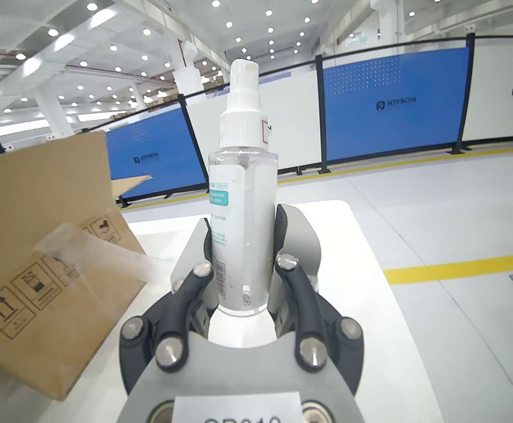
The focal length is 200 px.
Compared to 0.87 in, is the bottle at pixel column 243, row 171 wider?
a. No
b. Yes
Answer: b
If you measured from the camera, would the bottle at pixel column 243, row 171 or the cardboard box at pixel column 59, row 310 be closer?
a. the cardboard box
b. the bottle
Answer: b
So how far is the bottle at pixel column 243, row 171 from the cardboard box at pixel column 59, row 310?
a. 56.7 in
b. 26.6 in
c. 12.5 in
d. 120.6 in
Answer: c
